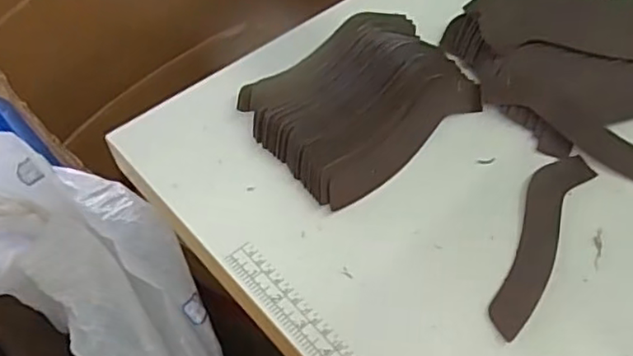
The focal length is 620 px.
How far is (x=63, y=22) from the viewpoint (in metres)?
0.900

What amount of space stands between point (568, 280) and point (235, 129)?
0.904 feet

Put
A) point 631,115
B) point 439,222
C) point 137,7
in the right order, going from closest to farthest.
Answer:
point 439,222 → point 631,115 → point 137,7

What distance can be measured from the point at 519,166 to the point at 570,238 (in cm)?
6.9

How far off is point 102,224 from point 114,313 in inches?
3.33

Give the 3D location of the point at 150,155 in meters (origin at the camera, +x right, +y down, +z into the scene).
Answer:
(-0.131, -0.017, 0.496)

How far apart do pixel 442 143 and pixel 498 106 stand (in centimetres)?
6.0

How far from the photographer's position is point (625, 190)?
1.471 feet

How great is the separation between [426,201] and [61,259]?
343 millimetres

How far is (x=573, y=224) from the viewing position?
1.420 feet

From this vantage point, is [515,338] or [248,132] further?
[248,132]

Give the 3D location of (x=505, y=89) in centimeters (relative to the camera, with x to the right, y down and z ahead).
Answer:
(15.3, -7.1, 49.9)

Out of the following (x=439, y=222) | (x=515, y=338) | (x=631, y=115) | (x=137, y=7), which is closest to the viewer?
(x=515, y=338)

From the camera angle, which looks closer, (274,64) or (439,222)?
(439,222)

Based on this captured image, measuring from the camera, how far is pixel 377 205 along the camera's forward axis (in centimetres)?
45.1

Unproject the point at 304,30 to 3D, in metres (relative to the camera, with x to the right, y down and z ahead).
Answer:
(-0.010, -0.131, 0.562)

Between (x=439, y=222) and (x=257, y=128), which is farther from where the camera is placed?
(x=257, y=128)

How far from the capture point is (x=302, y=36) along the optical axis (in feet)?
1.828

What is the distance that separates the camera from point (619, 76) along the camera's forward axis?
1.655ft

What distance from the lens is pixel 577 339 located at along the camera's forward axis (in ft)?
1.255

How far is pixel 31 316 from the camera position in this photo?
56.0cm

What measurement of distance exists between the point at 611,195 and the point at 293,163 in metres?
0.236

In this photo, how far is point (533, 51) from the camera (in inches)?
20.08
